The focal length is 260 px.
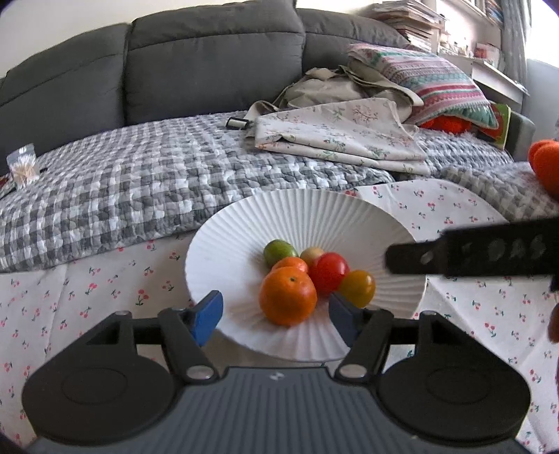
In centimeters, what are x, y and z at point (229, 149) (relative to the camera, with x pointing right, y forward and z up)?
(-7.2, 38.3, 13.2)

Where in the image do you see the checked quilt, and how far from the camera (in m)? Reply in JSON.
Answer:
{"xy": [122, 196], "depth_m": 0.293}

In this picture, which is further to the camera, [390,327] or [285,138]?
[285,138]

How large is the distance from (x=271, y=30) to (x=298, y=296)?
85.5 cm

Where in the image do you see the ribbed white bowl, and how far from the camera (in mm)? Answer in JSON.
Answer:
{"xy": [227, 244], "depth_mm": 255}

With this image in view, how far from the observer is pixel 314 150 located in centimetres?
37.6

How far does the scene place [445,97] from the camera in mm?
462

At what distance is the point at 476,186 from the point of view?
13.20 inches

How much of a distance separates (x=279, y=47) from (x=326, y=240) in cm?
71.9

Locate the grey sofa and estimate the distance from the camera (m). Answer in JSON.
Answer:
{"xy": [210, 59], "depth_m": 0.638}

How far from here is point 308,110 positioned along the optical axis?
51.2 cm

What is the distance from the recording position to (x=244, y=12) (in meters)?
0.618

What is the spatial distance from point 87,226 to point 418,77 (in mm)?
743

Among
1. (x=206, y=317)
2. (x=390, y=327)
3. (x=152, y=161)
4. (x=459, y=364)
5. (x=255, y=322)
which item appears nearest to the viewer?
(x=459, y=364)

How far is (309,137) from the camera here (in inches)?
14.77

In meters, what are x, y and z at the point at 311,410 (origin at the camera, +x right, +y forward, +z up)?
(0.008, 0.047, -0.039)

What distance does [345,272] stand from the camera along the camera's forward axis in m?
0.213

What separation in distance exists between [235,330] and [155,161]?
28.6 cm

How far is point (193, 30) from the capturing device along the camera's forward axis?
0.604m

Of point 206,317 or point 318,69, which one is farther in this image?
point 318,69
